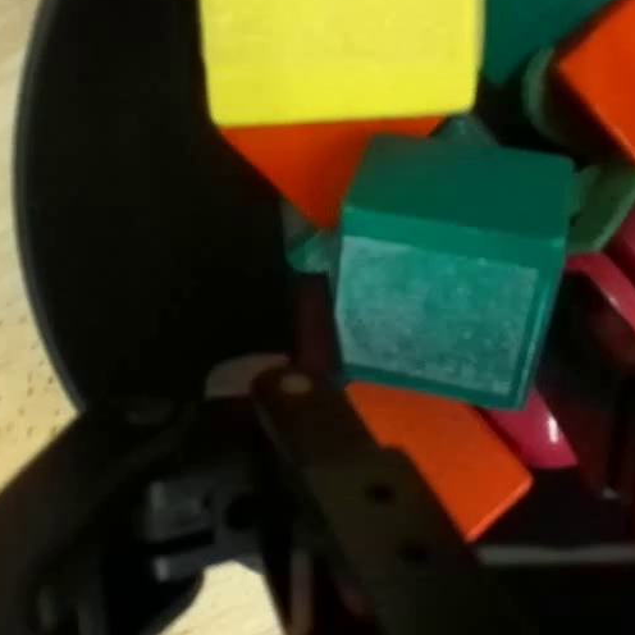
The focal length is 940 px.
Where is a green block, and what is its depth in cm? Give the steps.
Pixel: (461, 206)
Opposite edges: (341, 244), (556, 288)
Span in the image = √((556 - 341)² + (288 - 244)²) = 219 px
Real span ≈ 3.2 cm
Distance from the camera = focal length × real span / span in the image = 940 × 3.2 / 219 = 13.7 cm
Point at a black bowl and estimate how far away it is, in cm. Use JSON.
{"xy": [165, 206], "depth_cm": 16.6}
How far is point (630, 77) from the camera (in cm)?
15.5
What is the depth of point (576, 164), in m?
0.170
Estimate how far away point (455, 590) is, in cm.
7.9
